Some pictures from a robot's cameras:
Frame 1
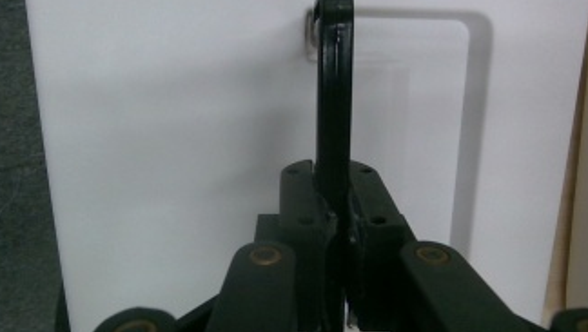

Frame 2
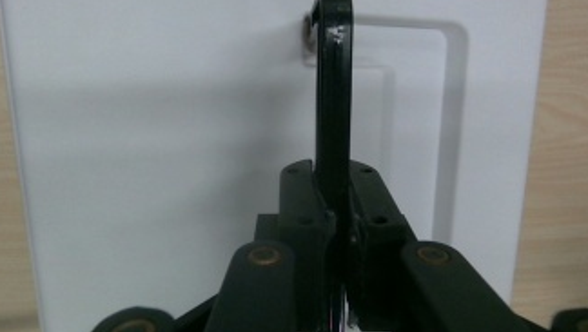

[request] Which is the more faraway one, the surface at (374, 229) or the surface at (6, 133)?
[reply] surface at (6, 133)
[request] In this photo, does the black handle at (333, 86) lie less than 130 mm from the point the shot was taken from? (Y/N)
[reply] Y
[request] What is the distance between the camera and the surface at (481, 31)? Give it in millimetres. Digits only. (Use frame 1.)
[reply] 171
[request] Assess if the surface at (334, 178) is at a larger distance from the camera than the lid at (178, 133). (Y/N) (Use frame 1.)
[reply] N
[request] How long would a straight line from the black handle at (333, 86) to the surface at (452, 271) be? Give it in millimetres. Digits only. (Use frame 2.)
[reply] 46
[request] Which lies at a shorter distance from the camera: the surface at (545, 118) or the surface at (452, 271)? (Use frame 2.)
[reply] surface at (452, 271)
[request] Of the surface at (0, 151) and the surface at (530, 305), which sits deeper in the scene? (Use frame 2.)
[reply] surface at (530, 305)
